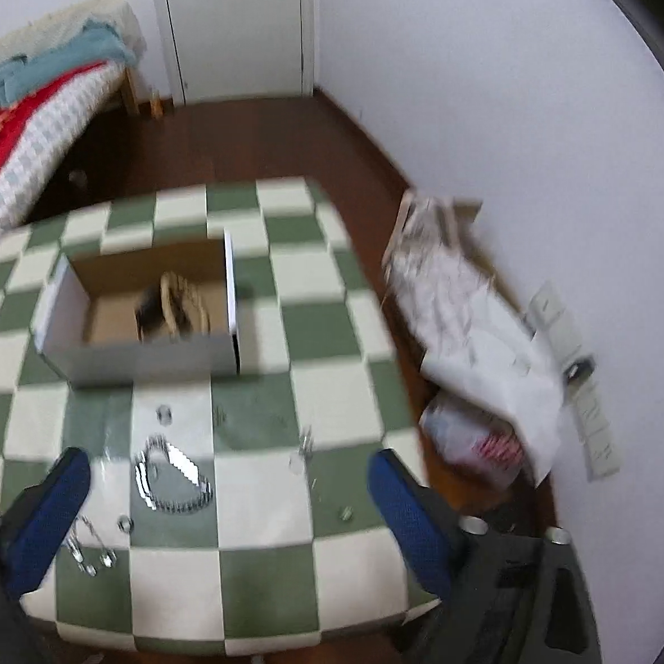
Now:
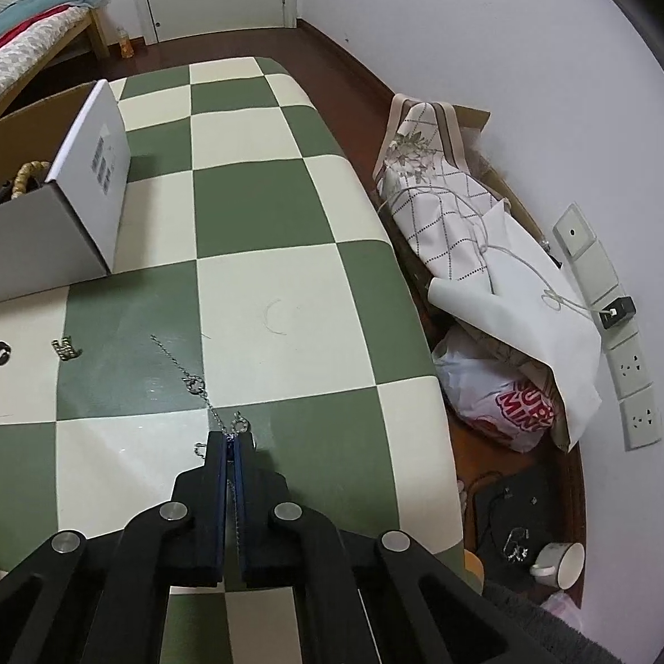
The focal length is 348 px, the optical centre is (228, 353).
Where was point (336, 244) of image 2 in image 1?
[367, 362]
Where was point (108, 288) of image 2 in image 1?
[237, 379]
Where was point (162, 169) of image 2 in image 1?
[258, 298]
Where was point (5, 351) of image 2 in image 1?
[167, 415]
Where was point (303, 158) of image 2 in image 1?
[346, 296]
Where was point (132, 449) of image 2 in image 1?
[263, 471]
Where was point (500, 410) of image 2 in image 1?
[477, 454]
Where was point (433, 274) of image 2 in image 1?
[425, 350]
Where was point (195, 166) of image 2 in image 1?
[280, 298]
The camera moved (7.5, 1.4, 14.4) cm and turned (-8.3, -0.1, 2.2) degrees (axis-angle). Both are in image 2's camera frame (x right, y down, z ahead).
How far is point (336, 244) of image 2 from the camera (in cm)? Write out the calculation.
Same point in image 1: (367, 362)
Lens distortion: too large to triangulate
Depth by eye ≈ 17.5 cm
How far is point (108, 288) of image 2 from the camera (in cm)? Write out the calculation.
Same point in image 1: (237, 379)
Lens distortion: too large to triangulate
Depth by eye ≈ 17.9 cm
